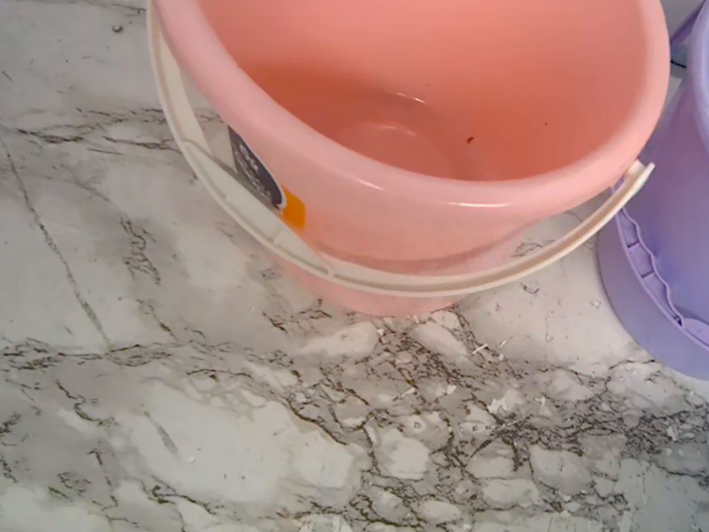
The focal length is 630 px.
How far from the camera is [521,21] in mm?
342

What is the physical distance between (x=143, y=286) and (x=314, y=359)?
9.5 centimetres

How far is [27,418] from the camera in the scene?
1.179 feet

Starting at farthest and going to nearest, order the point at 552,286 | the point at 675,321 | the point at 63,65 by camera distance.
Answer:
the point at 63,65, the point at 552,286, the point at 675,321

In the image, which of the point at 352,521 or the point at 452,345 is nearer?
the point at 352,521

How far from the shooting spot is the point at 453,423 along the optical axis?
1.205ft

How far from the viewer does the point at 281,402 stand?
0.37 m

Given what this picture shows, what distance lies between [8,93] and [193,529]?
0.25 meters

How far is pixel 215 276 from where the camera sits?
0.39m

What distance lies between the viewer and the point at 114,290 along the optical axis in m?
0.39

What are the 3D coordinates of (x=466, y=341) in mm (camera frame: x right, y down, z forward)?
(69, 44, 386)

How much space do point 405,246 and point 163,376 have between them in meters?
0.17

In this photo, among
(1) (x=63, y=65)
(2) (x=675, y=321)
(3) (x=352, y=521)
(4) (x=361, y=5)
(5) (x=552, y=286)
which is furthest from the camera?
(1) (x=63, y=65)

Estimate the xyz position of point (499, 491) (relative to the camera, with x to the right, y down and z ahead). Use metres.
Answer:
(0.082, 0.119, 0.354)

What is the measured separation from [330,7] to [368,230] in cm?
16.4

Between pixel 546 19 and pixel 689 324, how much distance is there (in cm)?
17.4

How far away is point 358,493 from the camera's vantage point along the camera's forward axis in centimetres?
35.0

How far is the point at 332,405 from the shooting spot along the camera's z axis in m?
0.37

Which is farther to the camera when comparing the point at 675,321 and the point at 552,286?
the point at 552,286

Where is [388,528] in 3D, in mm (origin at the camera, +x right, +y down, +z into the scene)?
(21, 127, 345)

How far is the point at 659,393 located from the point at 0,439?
13.72 inches

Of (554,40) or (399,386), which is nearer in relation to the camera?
(554,40)

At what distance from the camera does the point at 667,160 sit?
0.29m
